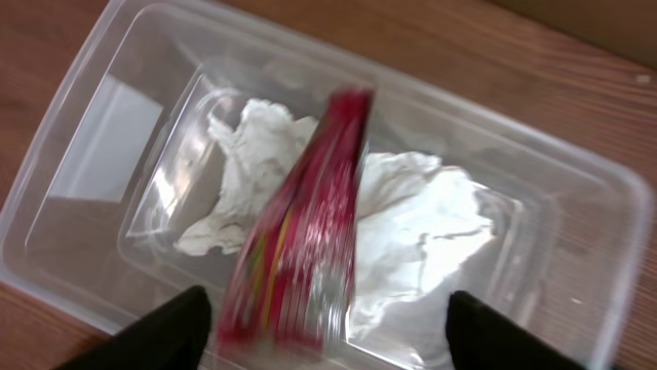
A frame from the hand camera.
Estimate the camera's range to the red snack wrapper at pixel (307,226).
The red snack wrapper at pixel (307,226) sits about 165 millimeters away.
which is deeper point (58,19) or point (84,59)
I'd go with point (58,19).
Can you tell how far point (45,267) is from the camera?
It's 194 millimeters away.
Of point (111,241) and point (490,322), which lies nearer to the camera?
Point (490,322) is closer to the camera.
